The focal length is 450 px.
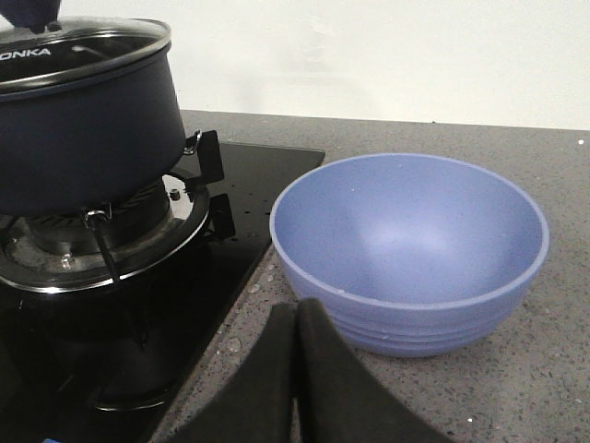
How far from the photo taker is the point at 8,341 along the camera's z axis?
0.940 feet

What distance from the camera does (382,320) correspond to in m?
0.20

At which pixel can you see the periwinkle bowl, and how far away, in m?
(410,245), 0.321 m

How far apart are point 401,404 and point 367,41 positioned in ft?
1.66

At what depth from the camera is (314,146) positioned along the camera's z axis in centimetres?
50.3

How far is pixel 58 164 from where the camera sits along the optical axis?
0.27m

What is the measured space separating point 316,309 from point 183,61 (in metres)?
0.57

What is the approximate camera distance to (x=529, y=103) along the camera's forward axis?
504 mm

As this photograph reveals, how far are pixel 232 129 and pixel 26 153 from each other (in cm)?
31.0

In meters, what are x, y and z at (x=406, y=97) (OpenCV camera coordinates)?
(0.128, -0.136, 0.539)

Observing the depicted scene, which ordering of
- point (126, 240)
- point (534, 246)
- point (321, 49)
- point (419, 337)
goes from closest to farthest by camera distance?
point (419, 337) < point (534, 246) < point (126, 240) < point (321, 49)

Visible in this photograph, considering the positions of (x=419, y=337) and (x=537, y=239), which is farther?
(x=537, y=239)

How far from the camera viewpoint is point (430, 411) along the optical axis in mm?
231

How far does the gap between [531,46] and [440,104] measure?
10.7 centimetres

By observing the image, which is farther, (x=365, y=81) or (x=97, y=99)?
(x=365, y=81)

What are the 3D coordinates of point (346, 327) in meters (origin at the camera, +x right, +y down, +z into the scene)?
(0.023, 0.056, 0.221)

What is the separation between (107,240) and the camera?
1.105 ft

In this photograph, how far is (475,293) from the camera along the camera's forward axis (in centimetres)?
26.5
